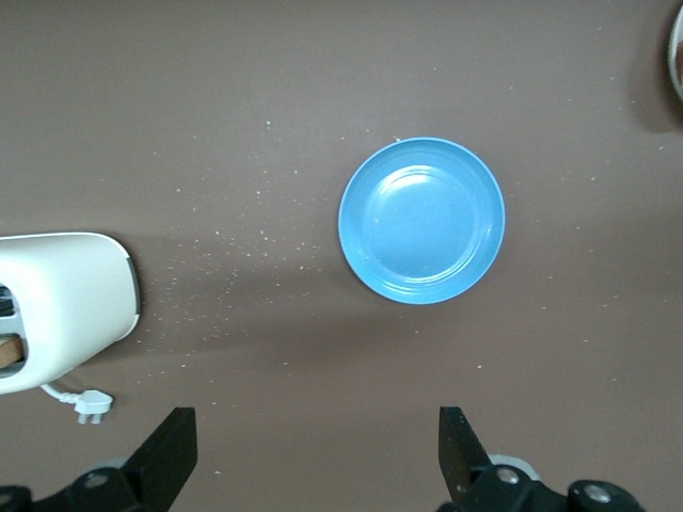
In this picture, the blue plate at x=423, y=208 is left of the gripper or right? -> right
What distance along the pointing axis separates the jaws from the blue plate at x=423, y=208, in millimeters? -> 351 millimeters
